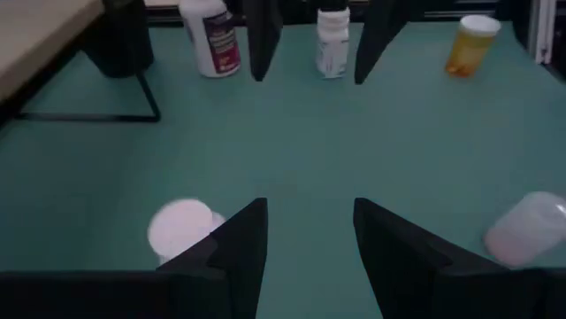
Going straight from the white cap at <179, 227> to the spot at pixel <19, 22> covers 21.1 centimetres.
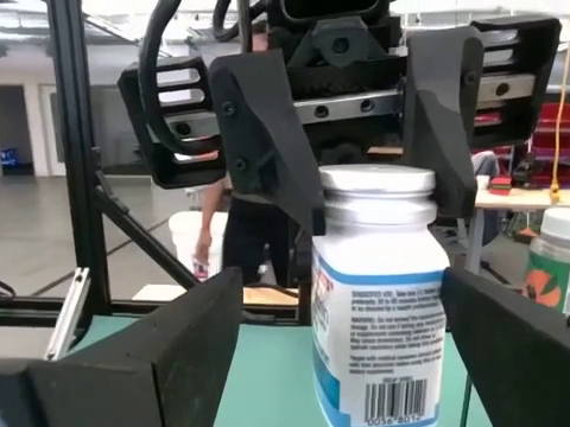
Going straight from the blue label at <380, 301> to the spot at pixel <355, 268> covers 1.2 centimetres.
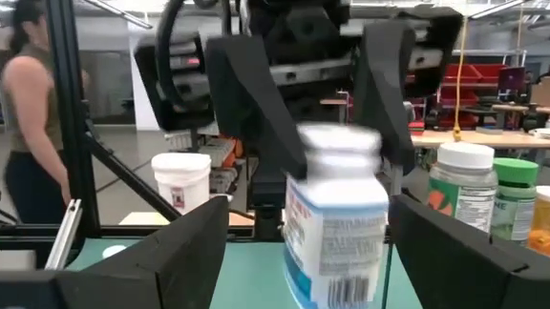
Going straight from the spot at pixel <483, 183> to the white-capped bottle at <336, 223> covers 24.8 centimetres.
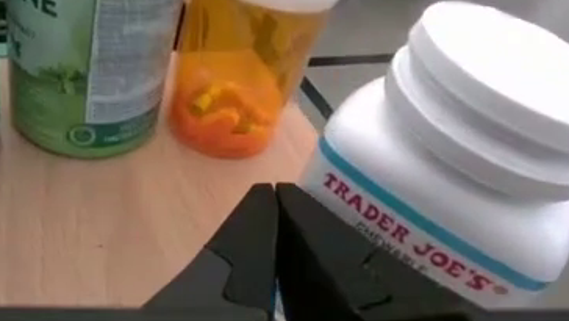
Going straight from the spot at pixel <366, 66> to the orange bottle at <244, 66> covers 231.9 centimetres.
